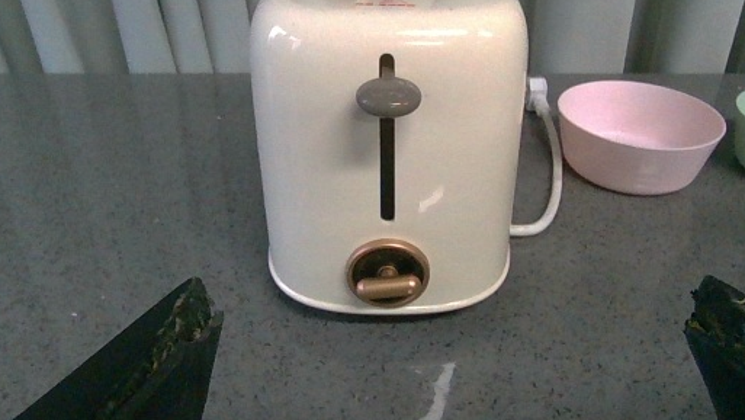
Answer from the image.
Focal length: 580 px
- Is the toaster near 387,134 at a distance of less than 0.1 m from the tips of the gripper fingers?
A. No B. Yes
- A
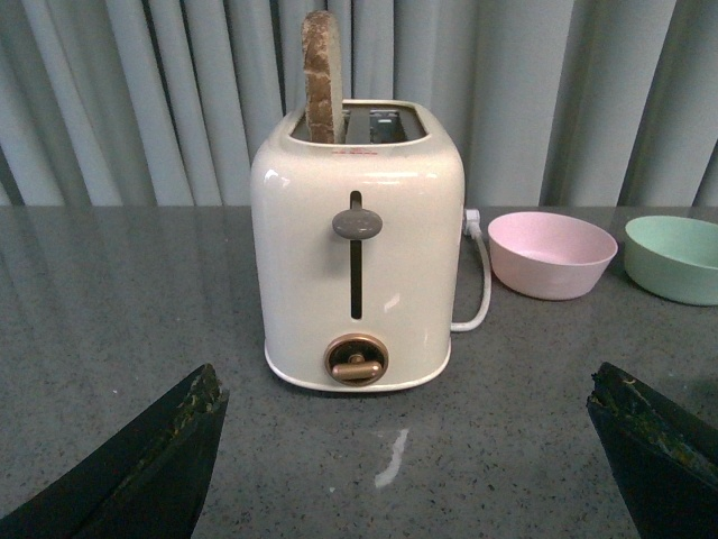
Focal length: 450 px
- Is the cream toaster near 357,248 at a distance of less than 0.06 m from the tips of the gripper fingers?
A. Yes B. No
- B
